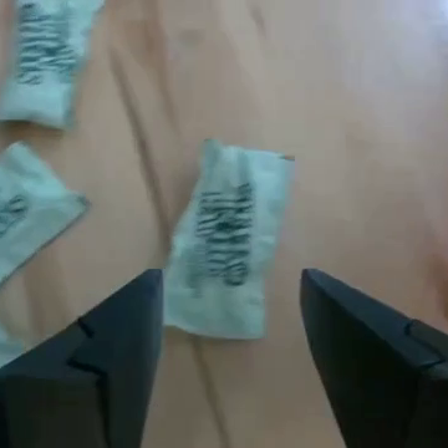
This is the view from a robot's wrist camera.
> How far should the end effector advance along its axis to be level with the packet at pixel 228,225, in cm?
I'd say 2.0cm.
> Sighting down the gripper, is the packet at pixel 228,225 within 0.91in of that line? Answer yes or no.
Yes
